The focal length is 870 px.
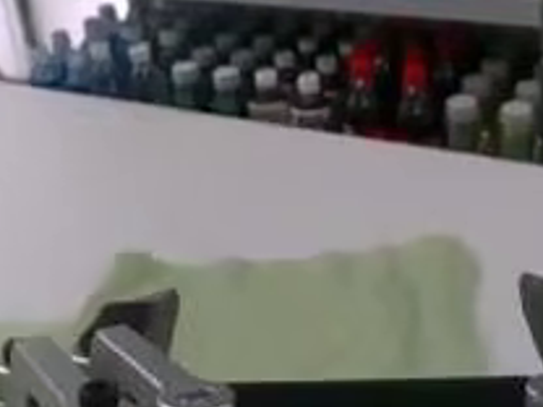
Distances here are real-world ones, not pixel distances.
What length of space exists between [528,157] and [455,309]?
27.51 inches

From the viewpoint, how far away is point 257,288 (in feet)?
1.353

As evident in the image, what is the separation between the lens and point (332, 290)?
0.402m

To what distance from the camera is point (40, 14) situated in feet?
7.594

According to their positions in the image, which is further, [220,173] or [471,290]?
[220,173]

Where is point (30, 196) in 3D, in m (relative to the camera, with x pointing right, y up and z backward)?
(-0.140, 0.005, -0.520)

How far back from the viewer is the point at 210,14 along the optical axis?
4.684ft

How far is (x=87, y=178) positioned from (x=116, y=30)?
102.6 cm

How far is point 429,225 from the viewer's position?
437 millimetres

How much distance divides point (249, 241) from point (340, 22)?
0.941m

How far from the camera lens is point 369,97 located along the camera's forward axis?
1119 millimetres

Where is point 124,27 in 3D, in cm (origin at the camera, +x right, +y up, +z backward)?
(-23.5, 28.3, -138.7)

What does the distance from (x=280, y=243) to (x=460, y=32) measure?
2.688 feet

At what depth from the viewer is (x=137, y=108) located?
1.996ft

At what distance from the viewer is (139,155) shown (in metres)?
0.547

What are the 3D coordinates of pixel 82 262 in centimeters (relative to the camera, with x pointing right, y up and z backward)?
(-9.6, -2.9, -45.4)

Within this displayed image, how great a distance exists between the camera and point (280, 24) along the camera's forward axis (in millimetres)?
1385

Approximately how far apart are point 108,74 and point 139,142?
833 mm

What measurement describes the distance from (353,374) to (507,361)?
6.2 cm
